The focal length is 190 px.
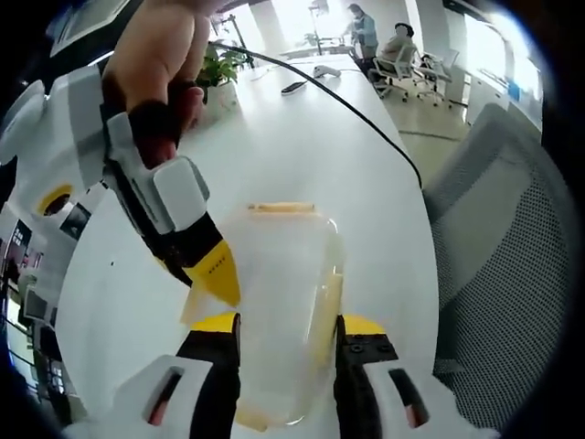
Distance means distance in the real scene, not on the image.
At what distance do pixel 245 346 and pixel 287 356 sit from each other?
0.154ft

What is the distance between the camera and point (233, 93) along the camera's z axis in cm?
52.0

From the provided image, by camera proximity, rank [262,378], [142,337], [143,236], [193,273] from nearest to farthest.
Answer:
[193,273] → [143,236] → [262,378] → [142,337]

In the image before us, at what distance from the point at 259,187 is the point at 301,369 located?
26.0cm

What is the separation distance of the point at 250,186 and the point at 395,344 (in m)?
0.299

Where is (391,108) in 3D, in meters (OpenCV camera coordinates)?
(1.322, -1.538, 1.930)

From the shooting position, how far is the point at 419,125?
5.378 feet

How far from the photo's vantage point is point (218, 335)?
8.1cm

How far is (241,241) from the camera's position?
253 millimetres

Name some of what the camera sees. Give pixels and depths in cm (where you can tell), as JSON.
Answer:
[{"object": "grey mesh chair", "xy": [502, 247]}, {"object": "yellow latch", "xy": [278, 210]}, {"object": "potted plant", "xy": [216, 68], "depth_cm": 41.5}, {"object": "black cable", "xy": [347, 101]}, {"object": "clear plastic container", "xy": [283, 292]}, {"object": "white table", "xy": [303, 137], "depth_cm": 36.1}]

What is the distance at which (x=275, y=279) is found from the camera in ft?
0.699

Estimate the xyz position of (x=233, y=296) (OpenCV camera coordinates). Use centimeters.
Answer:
(-3.8, 4.7, 11.9)

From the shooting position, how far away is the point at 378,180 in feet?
0.843

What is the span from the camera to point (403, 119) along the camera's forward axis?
1.747 m

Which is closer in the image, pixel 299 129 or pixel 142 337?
pixel 142 337

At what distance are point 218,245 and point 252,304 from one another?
127 millimetres

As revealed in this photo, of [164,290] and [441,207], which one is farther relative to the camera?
[164,290]

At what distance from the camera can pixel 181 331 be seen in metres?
0.197
